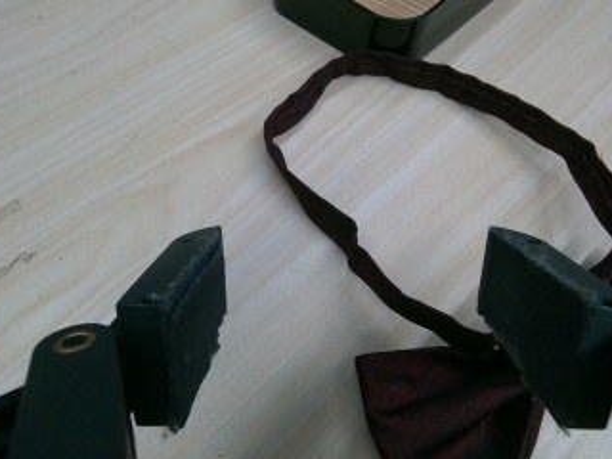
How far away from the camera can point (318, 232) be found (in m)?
0.17

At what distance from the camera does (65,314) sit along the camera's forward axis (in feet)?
0.50

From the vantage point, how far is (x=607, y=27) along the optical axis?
0.745 feet

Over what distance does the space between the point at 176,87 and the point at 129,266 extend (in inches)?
3.79

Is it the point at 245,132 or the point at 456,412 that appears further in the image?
the point at 245,132

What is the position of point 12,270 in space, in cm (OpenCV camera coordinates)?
(-11.2, 1.6, 16.1)

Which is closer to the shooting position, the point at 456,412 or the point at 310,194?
the point at 456,412

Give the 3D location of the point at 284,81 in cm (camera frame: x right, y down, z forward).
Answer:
(-1.1, -7.4, 20.8)

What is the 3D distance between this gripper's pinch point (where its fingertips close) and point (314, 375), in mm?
51

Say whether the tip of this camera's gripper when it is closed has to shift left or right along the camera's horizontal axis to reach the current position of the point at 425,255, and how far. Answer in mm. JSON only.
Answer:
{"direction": "right", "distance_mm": 34}

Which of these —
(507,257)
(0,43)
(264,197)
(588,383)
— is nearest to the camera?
(588,383)

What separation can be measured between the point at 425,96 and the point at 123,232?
152mm

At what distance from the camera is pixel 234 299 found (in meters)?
0.15

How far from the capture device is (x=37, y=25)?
0.23 metres

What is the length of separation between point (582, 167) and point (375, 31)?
0.11m

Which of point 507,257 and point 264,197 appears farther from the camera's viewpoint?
point 264,197

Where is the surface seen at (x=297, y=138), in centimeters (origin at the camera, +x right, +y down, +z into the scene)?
(-0.4, -4.2, 19.0)

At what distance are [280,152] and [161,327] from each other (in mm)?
126

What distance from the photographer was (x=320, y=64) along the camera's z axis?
21.4 centimetres

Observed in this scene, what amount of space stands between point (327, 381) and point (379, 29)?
155mm

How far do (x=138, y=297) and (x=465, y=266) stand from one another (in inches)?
4.98

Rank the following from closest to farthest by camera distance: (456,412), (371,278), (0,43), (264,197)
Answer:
(456,412), (371,278), (264,197), (0,43)

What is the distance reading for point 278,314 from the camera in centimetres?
15.1

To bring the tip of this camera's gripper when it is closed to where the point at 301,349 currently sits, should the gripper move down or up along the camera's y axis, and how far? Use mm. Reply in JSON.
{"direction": "down", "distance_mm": 34}

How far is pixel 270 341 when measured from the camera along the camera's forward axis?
5.77 inches

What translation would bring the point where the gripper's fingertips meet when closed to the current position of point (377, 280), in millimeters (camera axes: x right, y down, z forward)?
(13, 11, 38)

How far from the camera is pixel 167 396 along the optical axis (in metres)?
0.07
